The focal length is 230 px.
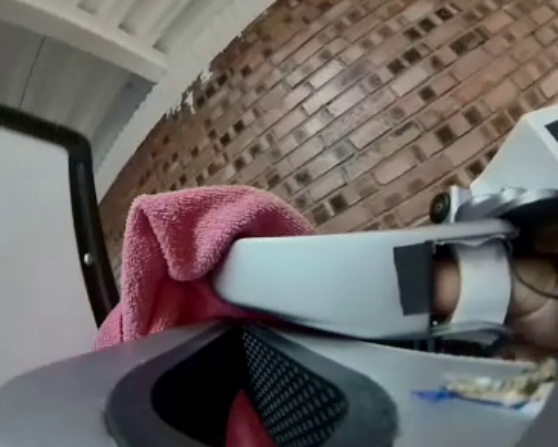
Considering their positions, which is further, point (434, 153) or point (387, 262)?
point (434, 153)

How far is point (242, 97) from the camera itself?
2.425 feet

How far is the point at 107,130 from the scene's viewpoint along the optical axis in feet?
3.944

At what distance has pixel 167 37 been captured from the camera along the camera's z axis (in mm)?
906

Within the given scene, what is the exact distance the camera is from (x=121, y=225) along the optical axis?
1.084m

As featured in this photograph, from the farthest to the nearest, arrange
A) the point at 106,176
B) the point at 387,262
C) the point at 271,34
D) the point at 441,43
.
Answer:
the point at 106,176 → the point at 271,34 → the point at 441,43 → the point at 387,262

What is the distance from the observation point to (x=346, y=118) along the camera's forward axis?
0.601 meters

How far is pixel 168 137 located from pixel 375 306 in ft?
3.504

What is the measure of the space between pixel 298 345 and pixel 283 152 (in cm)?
66.0

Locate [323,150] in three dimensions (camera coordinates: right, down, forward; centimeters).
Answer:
(12.9, -20.7, 63.5)

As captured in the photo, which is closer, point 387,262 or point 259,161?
point 387,262

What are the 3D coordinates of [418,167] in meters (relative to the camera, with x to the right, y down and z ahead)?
(0.356, -0.137, 0.533)

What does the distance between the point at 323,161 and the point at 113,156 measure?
1.216 metres

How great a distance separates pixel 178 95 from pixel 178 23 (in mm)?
449

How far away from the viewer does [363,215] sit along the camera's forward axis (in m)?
0.600

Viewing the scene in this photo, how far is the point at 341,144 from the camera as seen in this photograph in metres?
0.613

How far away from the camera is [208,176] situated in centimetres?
81.2

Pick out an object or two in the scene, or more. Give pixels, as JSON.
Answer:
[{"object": "cloth", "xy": [182, 248]}]
